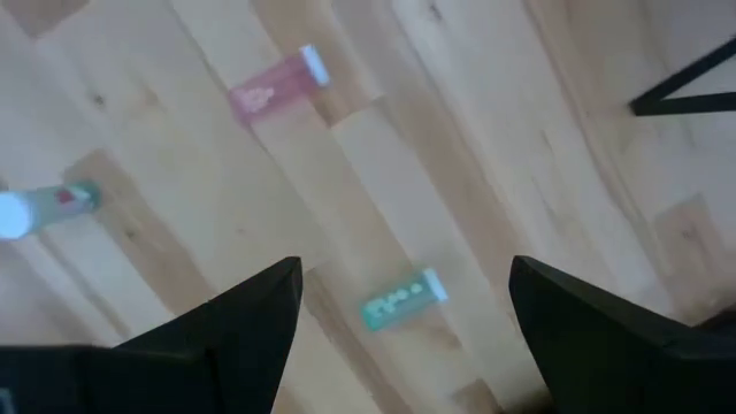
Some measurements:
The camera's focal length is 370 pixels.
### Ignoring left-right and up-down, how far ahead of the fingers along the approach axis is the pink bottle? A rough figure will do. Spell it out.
Seventeen centimetres.

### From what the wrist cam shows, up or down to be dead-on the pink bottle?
Up.

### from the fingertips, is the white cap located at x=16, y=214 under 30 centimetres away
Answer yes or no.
Yes.

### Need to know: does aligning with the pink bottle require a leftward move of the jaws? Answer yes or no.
Yes.

